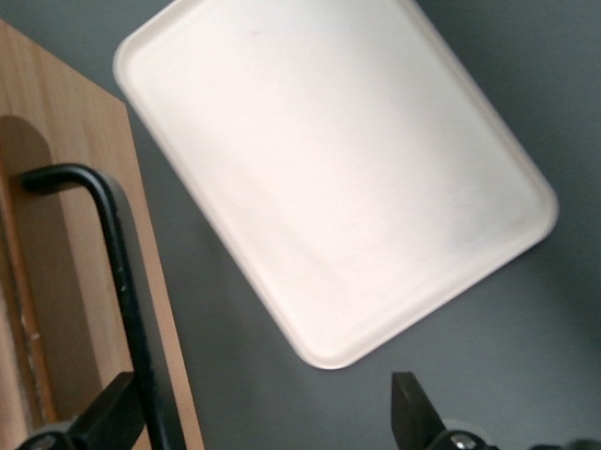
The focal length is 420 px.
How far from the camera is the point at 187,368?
0.416 metres

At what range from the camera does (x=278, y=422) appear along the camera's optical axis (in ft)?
1.336

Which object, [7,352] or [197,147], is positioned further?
[197,147]

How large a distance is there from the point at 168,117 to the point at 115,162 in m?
0.141

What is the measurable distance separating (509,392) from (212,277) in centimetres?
30.0

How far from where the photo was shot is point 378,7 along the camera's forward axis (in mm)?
405

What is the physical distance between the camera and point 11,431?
5.72 inches

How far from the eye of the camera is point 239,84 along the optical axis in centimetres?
41.4

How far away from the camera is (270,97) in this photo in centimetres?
41.1

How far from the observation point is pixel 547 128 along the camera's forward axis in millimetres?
391

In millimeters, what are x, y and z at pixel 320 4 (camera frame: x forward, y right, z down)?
(408, 19, -212)

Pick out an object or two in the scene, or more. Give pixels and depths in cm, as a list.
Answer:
- handle [127, 289]: 14.3 cm

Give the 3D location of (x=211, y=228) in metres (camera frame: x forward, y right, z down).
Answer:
(0.416, -0.088, 0.003)

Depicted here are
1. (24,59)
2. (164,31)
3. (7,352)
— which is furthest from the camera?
(164,31)

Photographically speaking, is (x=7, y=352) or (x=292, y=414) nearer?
(x=7, y=352)

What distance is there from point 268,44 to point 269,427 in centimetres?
37.5

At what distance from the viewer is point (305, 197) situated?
40.8 centimetres

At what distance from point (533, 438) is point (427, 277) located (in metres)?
0.177
